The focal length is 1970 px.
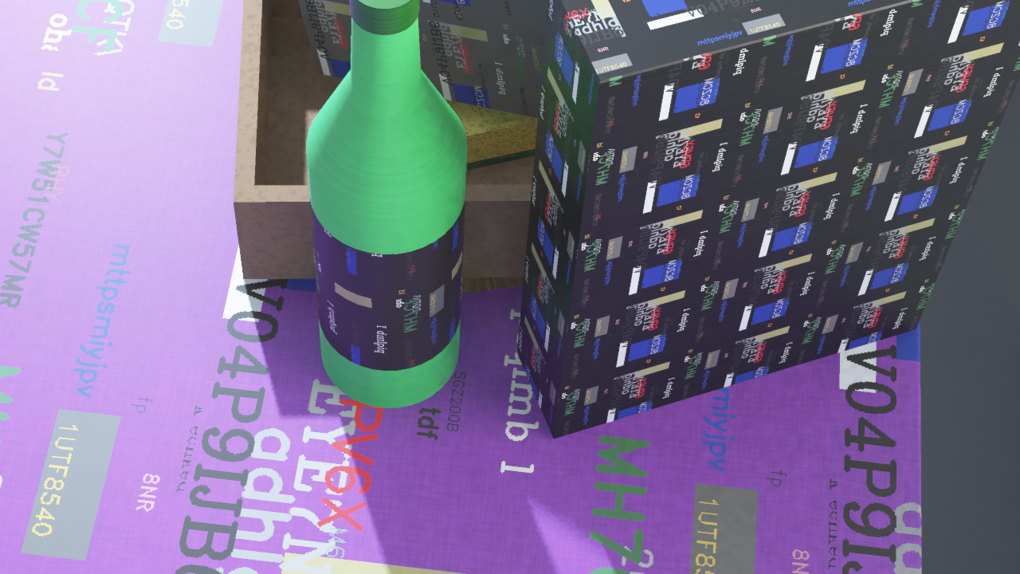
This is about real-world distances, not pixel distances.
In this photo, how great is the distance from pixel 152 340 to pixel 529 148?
0.24 m

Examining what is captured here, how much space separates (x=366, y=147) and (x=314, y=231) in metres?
0.09

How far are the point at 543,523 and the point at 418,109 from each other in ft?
0.84

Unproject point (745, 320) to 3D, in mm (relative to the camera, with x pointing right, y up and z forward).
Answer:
(123, -18, 1025)

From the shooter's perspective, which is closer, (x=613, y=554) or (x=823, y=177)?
(x=823, y=177)

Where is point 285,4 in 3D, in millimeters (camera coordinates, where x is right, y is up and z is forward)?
(-136, 172, 1199)

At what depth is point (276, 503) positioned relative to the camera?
3.391 feet

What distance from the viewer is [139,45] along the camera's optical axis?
3.923ft

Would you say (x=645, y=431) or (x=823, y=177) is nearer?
(x=823, y=177)

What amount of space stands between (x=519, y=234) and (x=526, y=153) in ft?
0.29

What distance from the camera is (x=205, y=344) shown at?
1084 mm

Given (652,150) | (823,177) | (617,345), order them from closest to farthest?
(652,150)
(823,177)
(617,345)

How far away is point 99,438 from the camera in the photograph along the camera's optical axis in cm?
105.0

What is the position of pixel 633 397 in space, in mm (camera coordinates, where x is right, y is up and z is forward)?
(66, -59, 1053)

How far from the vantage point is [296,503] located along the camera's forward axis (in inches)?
40.71

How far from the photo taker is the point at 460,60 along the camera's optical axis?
1.08 meters

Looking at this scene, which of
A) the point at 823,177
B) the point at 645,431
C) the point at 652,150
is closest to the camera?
the point at 652,150

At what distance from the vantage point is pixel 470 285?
3.648 feet

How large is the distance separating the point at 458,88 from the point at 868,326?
0.26 m

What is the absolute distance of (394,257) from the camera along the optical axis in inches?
37.16

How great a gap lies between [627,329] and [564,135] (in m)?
0.15

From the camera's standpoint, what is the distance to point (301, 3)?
3.625ft
